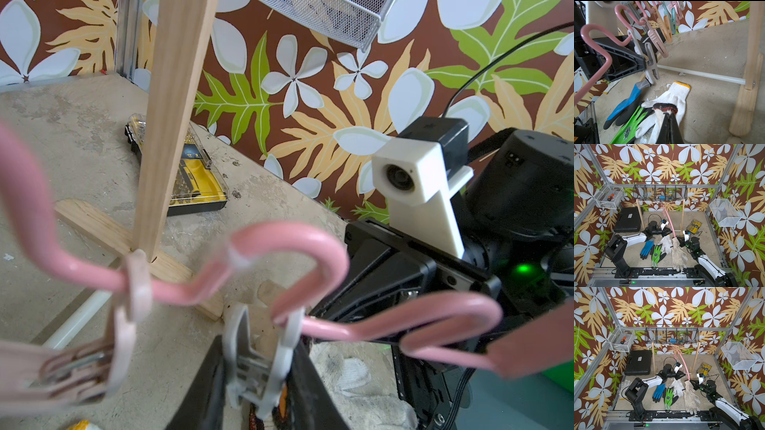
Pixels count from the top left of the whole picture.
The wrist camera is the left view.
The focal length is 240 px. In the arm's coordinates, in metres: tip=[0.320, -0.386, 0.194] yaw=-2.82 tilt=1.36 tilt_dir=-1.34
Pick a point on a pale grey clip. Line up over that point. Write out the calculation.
Pale grey clip: at (244, 368)
Spot straight below the gripper: (258, 347)
Offset right in the picture ≈ -0.009 m
Offset up in the picture ≈ -0.010 m
Picture right, in the arm's axes = (cos(yaw), sin(yaw)) = (cos(-2.82), sin(-2.82)) = (-0.949, -0.316)
Picture up, in the arm's axes = (-sin(yaw), cos(yaw)) = (0.316, -0.949)
Move = offset right · picture right + offset up · picture up = -0.009 · (-0.949, -0.316) + (-0.010) · (0.316, -0.949) = (0.005, 0.012) m
Target = tip + move = (0.320, -0.386) + (0.005, 0.012) = (0.325, -0.374) m
Length of the move = √(0.005² + 0.012²) = 0.013 m
Lined up before the move (within 0.02 m)? 0.013 < 0.02, so yes
